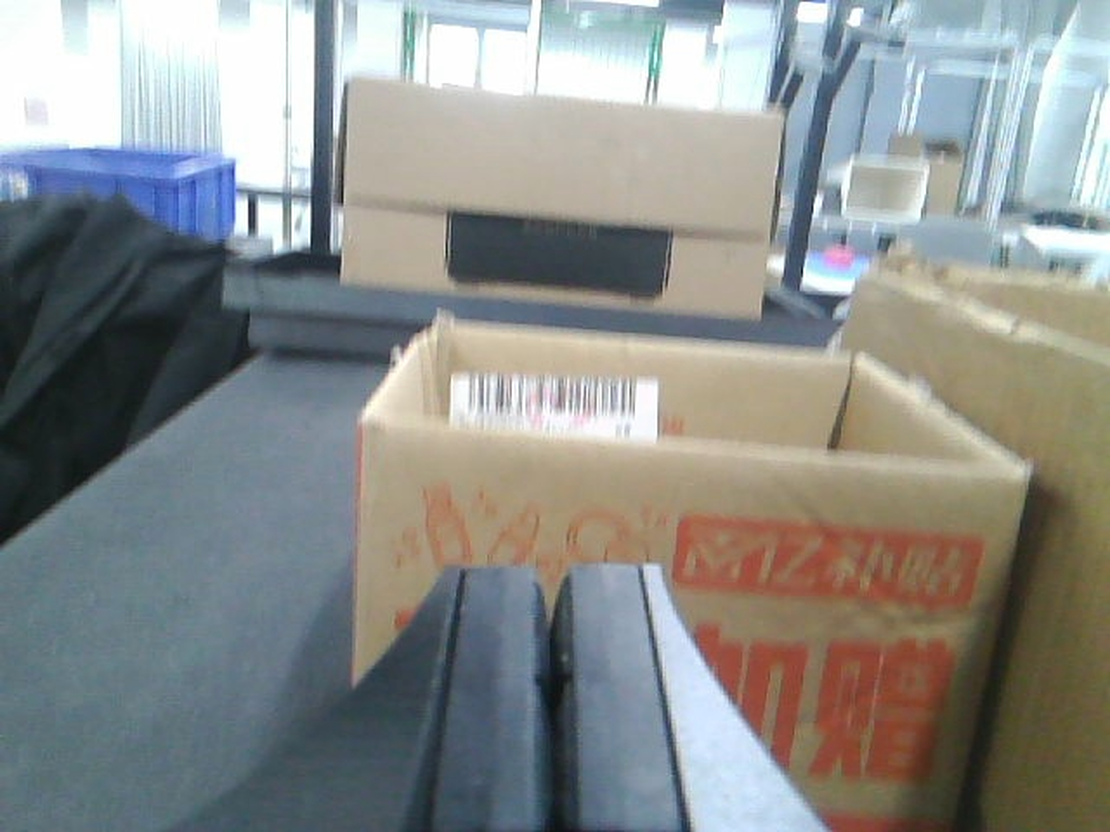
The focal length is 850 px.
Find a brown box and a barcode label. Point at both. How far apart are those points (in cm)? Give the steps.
Brown box: at (1039, 574), depth ≈ 26.8 cm
Barcode label: at (557, 404), depth ≈ 38.1 cm
Gap across the image ≈ 15.5 cm
Depth gap = 38.1 − 26.8 = 11.3 cm
Straight-line distance = √(gap across the image² + depth gap²) = √(15.5² + 11.3²) = 19.2 cm
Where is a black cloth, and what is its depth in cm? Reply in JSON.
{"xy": [87, 347], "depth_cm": 88.4}
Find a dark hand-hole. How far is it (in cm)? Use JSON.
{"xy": [557, 255], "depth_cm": 93.6}
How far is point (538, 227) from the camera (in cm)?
92.8
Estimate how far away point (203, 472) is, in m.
0.618
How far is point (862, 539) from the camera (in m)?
0.262
